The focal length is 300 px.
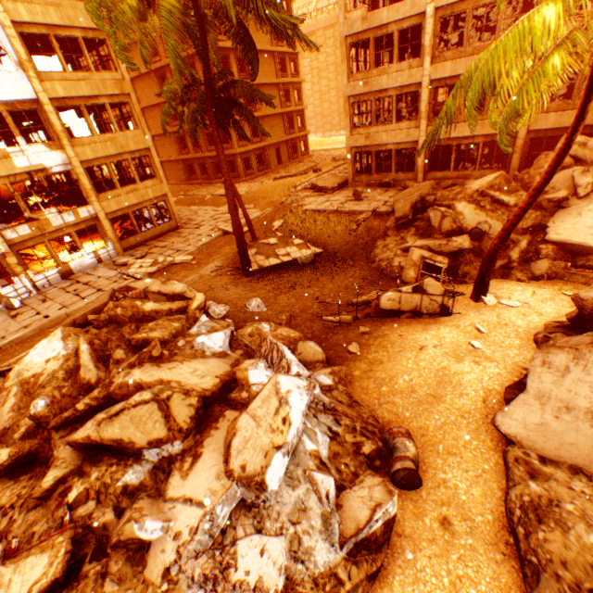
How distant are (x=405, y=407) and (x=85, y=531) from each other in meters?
5.83

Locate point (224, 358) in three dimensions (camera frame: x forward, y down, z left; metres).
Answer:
(7.90, 1.64, 1.91)

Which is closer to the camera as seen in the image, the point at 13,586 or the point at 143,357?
the point at 13,586

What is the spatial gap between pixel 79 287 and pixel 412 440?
17390 mm

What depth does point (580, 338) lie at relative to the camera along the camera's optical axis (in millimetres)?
6062

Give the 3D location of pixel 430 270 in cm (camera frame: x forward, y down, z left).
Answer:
(1113, -99, -503)

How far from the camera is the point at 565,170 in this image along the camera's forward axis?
13492 mm

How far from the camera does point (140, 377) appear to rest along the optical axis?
5.74 meters

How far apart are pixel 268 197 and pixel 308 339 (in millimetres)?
19399

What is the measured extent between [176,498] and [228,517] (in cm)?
84

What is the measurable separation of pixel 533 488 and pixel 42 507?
751cm

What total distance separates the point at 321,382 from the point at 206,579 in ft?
13.4

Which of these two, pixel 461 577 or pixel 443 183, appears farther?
pixel 443 183

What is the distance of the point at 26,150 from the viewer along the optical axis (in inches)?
589

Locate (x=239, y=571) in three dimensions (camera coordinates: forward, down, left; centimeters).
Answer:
(362, 336, 70)

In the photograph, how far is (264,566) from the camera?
363 centimetres

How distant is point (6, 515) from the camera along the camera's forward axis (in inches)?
190

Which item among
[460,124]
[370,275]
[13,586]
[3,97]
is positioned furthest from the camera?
[460,124]

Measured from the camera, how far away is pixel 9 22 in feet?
44.5

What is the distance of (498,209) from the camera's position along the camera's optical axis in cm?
1276

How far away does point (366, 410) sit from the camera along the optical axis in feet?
21.1

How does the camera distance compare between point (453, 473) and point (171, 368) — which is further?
point (171, 368)

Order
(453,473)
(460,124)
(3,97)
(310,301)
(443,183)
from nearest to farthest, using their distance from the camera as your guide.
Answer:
1. (453,473)
2. (310,301)
3. (3,97)
4. (460,124)
5. (443,183)
